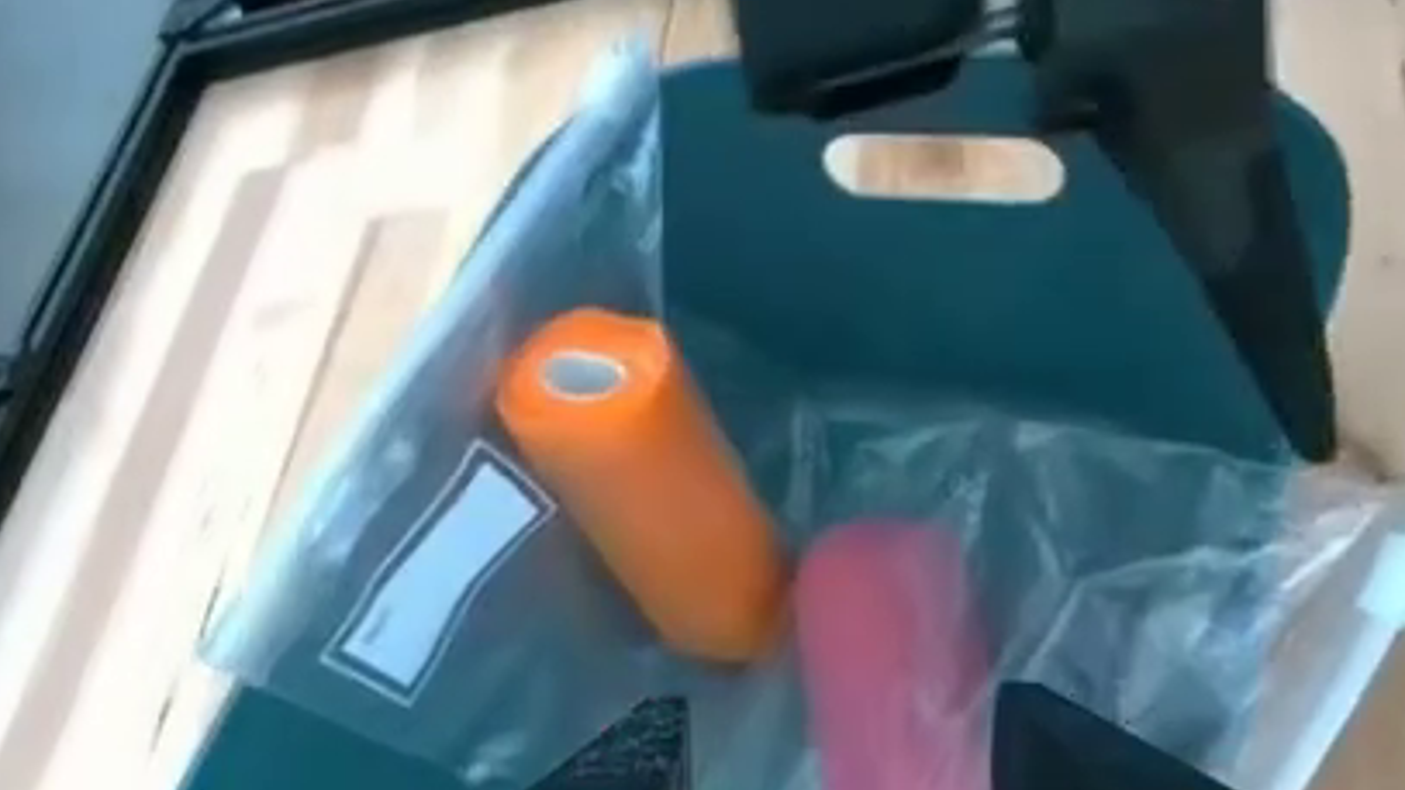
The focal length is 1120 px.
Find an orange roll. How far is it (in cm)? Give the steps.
Pixel: (605, 412)
Edge pixels: (581, 531), (725, 449)
Apparent span = √((725 - 581)² + (531 - 449)²) = 166 px
Physical span ≈ 4.0 cm
Depth = focal length · physical span / apparent span = 1120 · 4.0 / 166 = 27.0 cm
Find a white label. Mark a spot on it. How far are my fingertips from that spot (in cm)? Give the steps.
Where the fingertips would meet: at (851, 751), depth ≈ 11.0 cm
White label: at (488, 508), depth ≈ 24.6 cm
Forward = object depth - fingertip depth = 24.6 - 11.0 = 13.6 cm
Right of the fingertips ≈ -6.7 cm
Down from the fingertips ≈ -2.9 cm
Total distance = √(forward² + right² + down²) = √(13.6² + (-6.7)² + (-2.9)²) = 15.4 cm
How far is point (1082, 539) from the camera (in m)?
0.300
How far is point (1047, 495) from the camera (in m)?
0.310
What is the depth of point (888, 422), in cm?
33.6
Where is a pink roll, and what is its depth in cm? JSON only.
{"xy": [895, 667], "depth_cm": 26.1}
